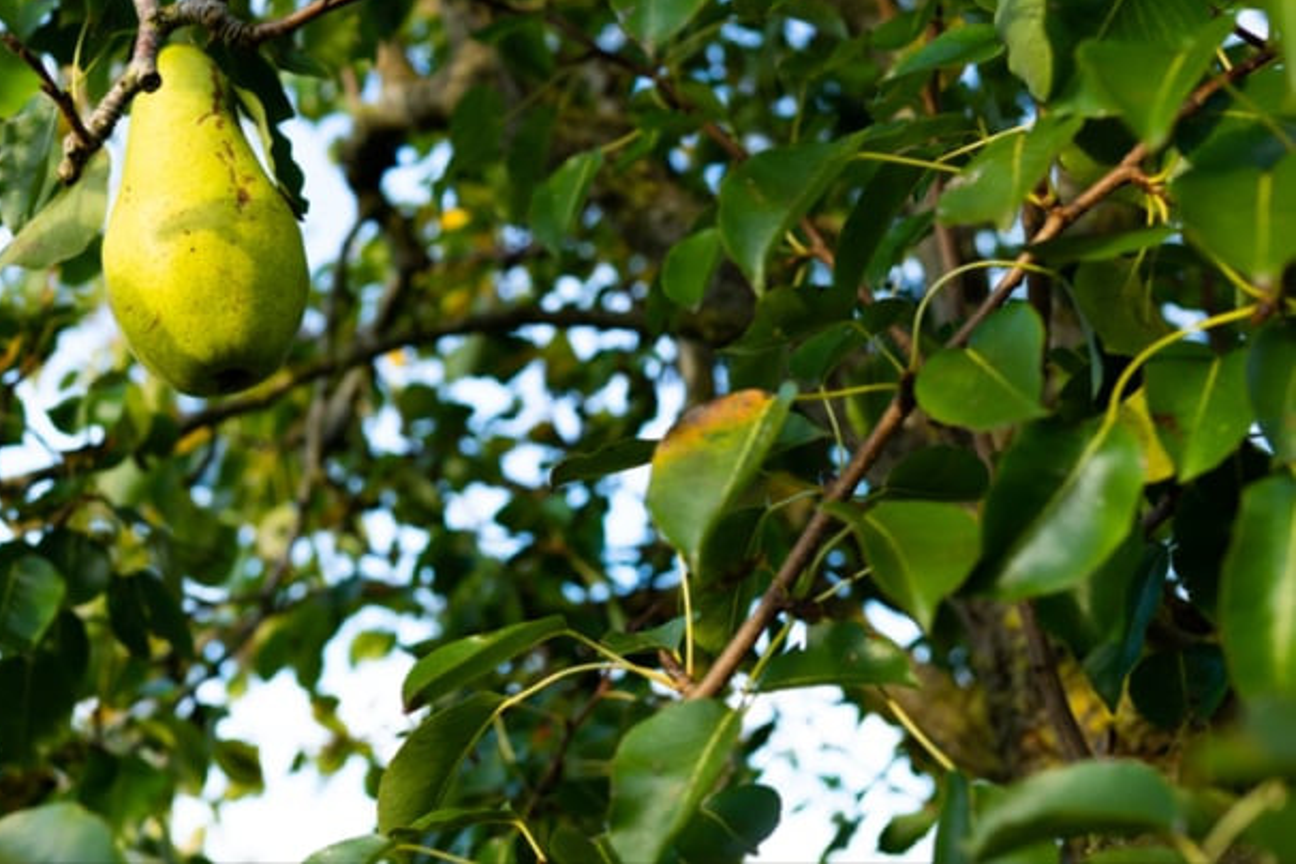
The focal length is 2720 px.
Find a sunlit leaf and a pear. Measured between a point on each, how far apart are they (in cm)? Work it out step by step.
Sunlit leaf: at (711, 463), depth ≈ 75.9 cm
Pear: at (202, 238), depth ≈ 94.5 cm
Difference across the image ≈ 17.6 cm
Depth difference = 94.5 − 75.9 = 18.6 cm
Total distance = √(difference across the image² + depth difference²) = √(17.6² + 18.6²) = 25.6 cm
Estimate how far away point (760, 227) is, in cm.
79.5
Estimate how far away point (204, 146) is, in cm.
99.0
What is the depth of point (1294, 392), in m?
0.706
